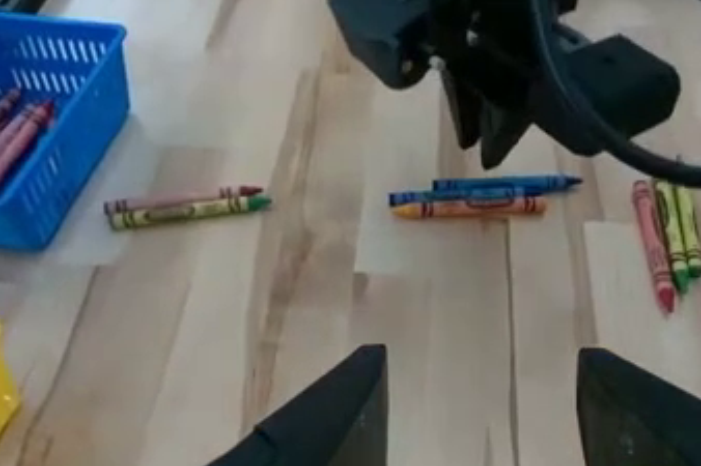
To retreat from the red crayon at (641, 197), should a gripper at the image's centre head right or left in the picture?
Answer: left
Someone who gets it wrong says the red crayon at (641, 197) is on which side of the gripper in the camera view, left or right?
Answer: left
